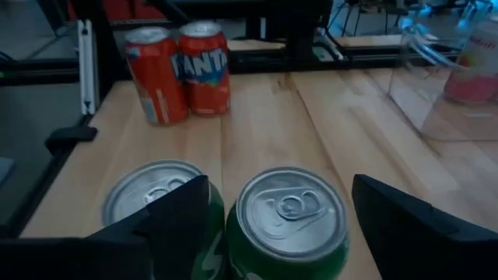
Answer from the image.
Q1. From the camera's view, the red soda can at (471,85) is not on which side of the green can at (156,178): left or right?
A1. Left

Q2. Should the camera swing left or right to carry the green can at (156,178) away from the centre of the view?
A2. Right

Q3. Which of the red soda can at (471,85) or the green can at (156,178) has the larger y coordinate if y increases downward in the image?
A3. The green can

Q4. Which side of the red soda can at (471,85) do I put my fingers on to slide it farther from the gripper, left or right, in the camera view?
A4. Left

